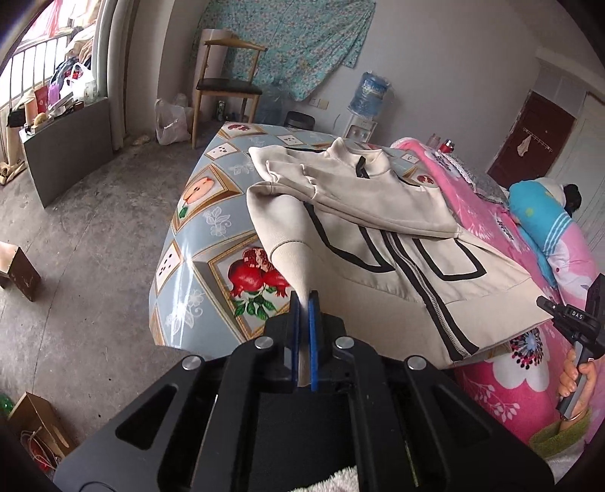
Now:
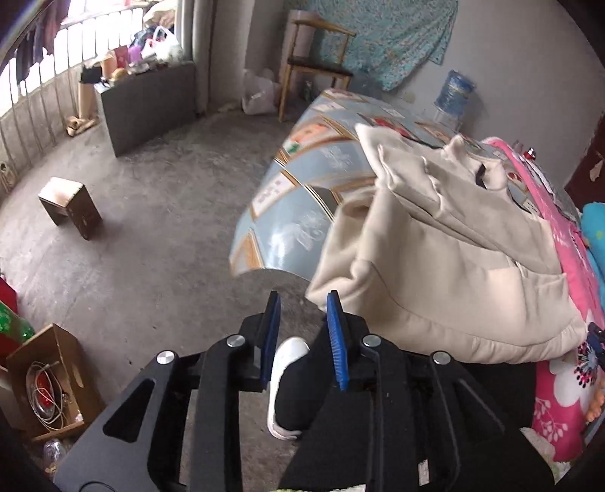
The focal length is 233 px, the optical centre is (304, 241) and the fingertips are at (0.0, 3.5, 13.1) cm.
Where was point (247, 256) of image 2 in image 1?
[156, 332]
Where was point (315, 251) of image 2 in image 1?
[197, 326]
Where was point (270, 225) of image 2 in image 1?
[166, 304]
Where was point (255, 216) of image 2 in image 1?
[157, 291]
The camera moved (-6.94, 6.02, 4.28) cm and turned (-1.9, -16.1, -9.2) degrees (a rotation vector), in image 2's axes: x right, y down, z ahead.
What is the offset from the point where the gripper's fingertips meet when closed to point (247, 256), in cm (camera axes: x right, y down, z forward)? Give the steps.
In image 1: (156, 332)
Lens distortion: too large to triangulate
Depth by eye ≈ 23.6 cm
Right of the camera ≈ -5.9 cm
Down from the camera ≈ 1.6 cm
Offset = (right, down, depth) − fingertips = (-5.9, 1.6, 23.6) − (0.0, 3.5, 13.1) = (-5.9, -1.9, 10.5) cm
Between the fingers? no
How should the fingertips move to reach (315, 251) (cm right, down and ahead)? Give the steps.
In image 1: (197, 326)
Lens distortion: too large to triangulate
Depth by eye ≈ 19.5 cm
Right of the camera = (x − centre x) × depth ÷ focal length = (315 − 304) × 19.5 ÷ 233 = 0.9 cm
Down from the camera = (y − centre y) × depth ÷ focal length = (251 − 241) × 19.5 ÷ 233 = 0.8 cm
Offset = (right, down, depth) − fingertips = (0.9, 0.8, 19.5) − (0.0, 3.5, 13.1) = (0.9, -2.7, 6.4) cm
Between the fingers? no
